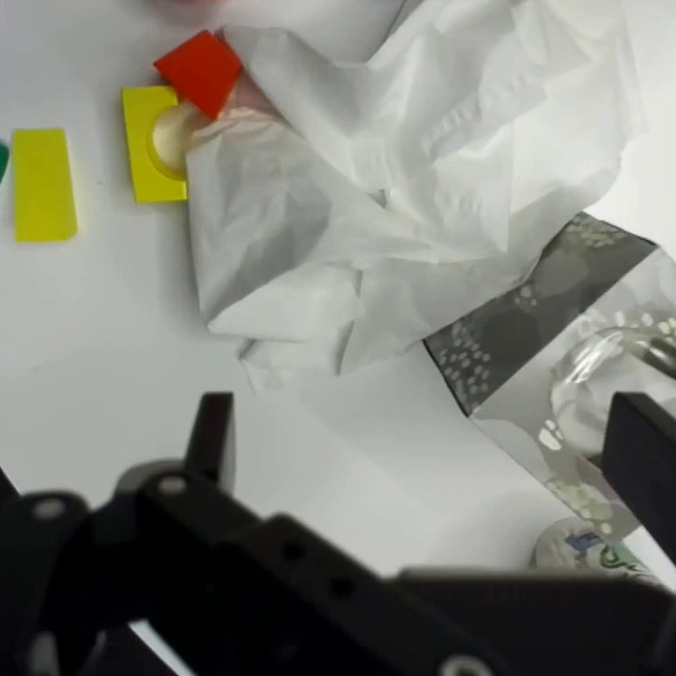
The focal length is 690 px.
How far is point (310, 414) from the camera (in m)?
0.46
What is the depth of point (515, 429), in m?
0.32
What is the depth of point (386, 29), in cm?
37.5
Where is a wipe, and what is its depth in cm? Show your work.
Location: (385, 195)
Opposite edges: (191, 215), (620, 155)
Apparent size = sqrt((620 - 191)**2 + (215 - 155)**2) = 433 px
Physical size ~ 24.5 cm
Distance from the camera = focal length * physical size / apparent size = 690 * 24.5 / 433 = 39.0 cm
